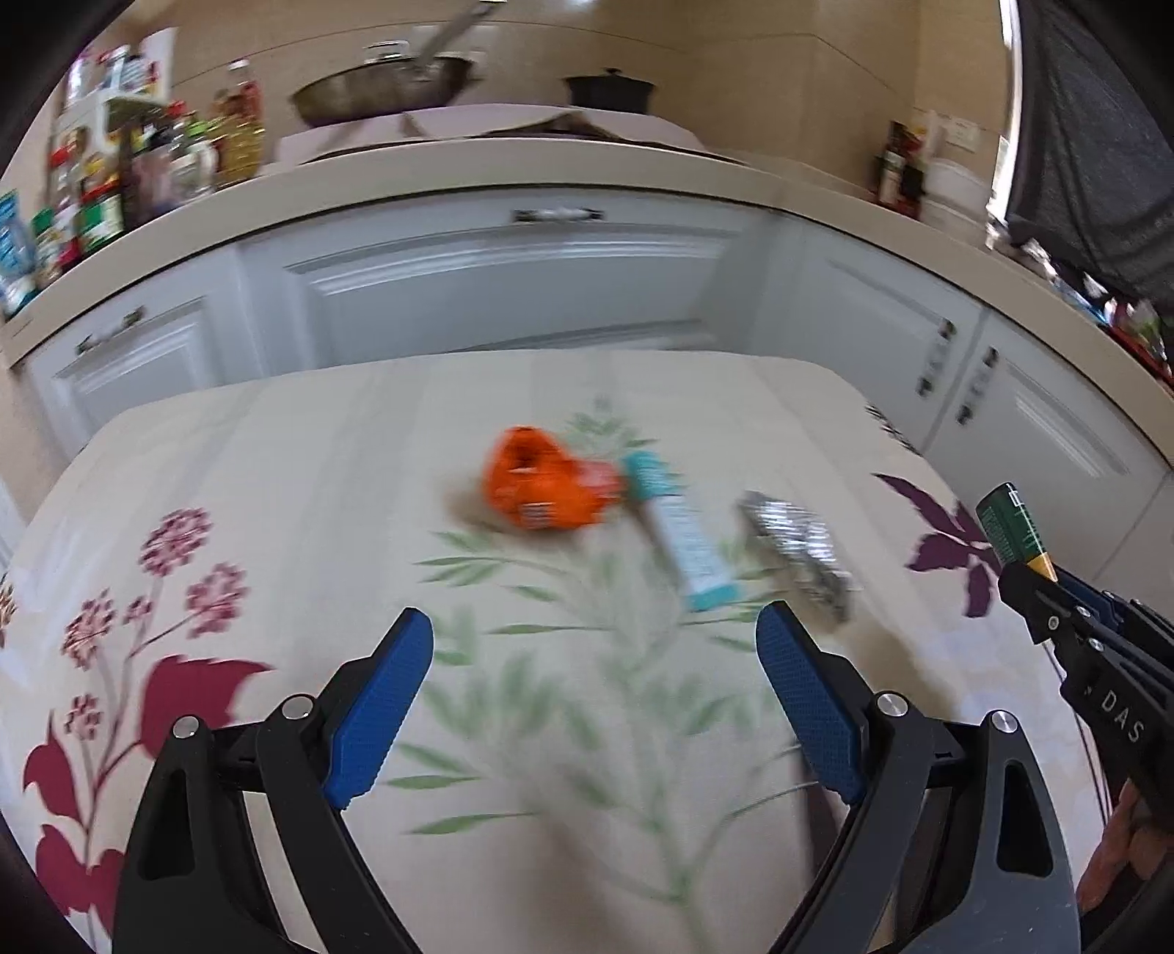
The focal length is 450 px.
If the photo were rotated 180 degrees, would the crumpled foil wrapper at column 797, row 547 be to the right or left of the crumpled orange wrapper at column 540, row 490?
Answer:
Left.
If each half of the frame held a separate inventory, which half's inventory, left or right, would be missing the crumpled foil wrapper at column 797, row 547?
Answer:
Left.
